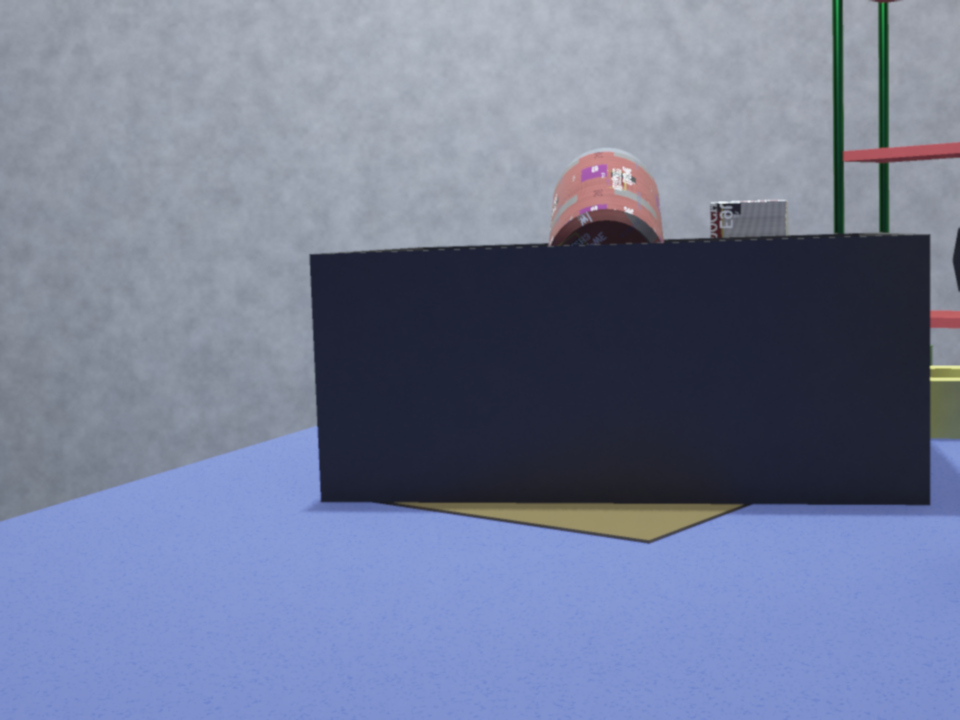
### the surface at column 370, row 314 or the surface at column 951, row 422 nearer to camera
The surface at column 370, row 314

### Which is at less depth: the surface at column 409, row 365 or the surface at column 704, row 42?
The surface at column 409, row 365

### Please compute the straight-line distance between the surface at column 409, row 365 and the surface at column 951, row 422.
Approximately 47.5 centimeters

